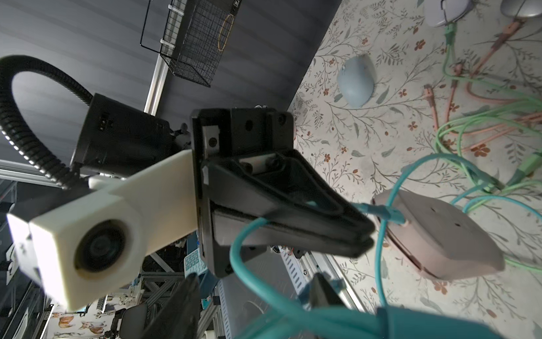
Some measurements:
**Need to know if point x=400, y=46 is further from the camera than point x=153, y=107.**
Nope

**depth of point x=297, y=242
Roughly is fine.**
Maybe 100 mm.

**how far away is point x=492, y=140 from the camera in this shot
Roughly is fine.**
Depth: 292 mm.

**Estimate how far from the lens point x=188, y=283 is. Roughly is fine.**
Estimated at 86 mm.

